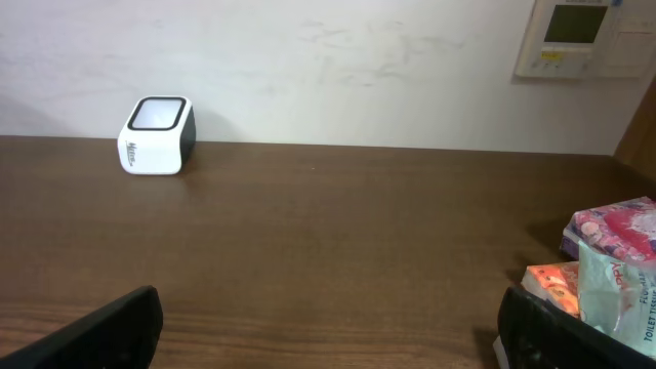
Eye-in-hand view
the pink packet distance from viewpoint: 33.1 centimetres
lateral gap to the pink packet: right: 29.1 centimetres
